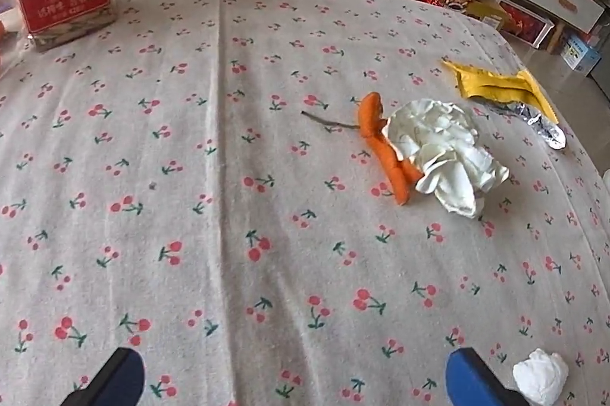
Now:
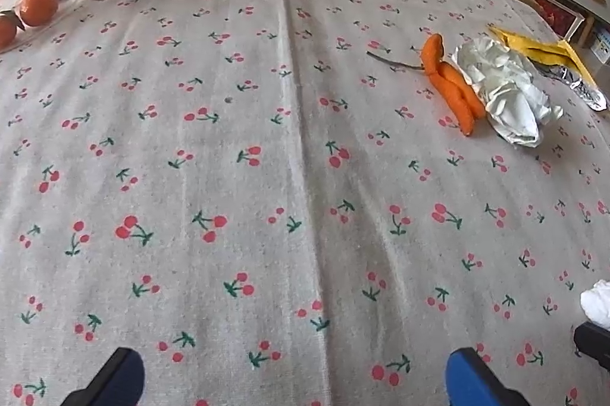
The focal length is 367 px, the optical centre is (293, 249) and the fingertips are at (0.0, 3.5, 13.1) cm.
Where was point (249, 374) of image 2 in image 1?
out of view
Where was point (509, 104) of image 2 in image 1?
[446, 174]
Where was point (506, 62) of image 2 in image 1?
[447, 123]
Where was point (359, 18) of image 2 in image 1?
[298, 66]
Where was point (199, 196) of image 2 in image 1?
[125, 298]
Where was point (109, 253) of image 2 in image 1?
[51, 353]
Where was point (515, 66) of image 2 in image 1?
[458, 127]
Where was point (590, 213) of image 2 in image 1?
[534, 272]
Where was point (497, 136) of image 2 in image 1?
[435, 201]
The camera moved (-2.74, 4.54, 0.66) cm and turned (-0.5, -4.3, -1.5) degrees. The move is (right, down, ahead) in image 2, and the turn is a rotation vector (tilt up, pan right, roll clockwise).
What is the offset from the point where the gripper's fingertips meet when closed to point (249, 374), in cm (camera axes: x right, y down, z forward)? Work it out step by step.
In image 1: out of view, so can't triangulate
Depth: about 13.5 cm
Right of the camera: about -1.7 cm
Down from the camera: about 4.8 cm
From the fingertips = (right, down, depth) - fingertips = (-1.7, 4.8, 13.5) - (0.0, 3.5, 13.1) = (-1.7, 1.3, 0.4) cm
Between the fingers? maybe
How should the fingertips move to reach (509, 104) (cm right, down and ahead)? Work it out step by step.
In image 1: (446, 174)
Lens distortion: too large to triangulate
Depth: about 17.8 cm
Right of the camera: about 12.8 cm
Down from the camera: about -8.6 cm
From the fingertips = (right, down, depth) - fingertips = (12.8, -8.6, 17.8) - (0.0, 3.5, 13.1) = (12.8, -12.1, 4.7) cm
Between the fingers? no
